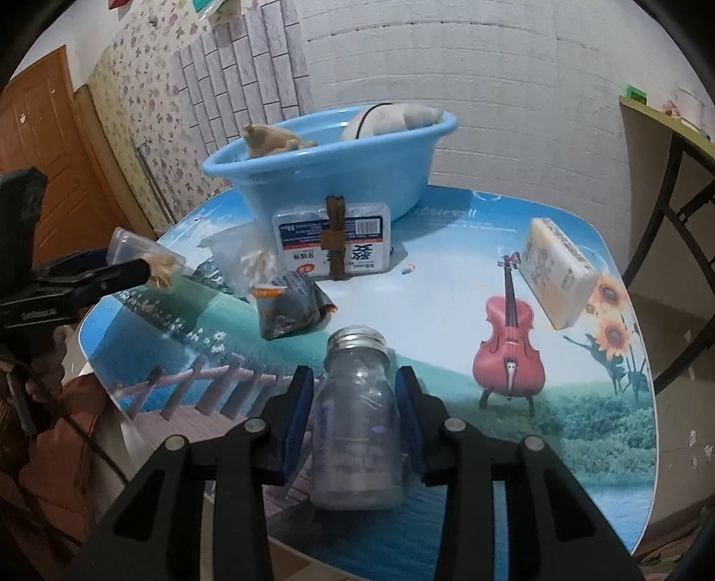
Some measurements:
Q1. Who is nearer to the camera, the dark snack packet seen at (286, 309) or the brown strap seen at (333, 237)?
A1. The dark snack packet is nearer.

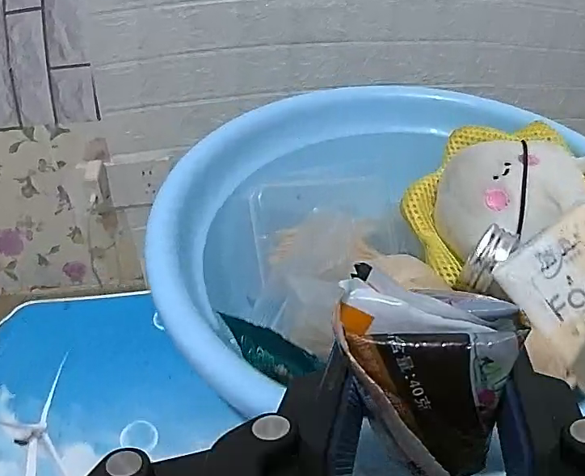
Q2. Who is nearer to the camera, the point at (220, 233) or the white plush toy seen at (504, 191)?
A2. The white plush toy seen at (504, 191) is nearer.

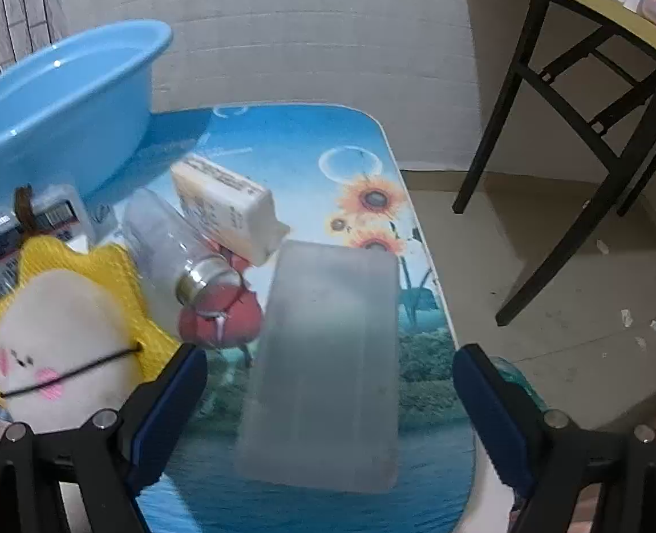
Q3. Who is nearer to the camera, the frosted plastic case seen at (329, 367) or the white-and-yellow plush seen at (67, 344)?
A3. The white-and-yellow plush is nearer.

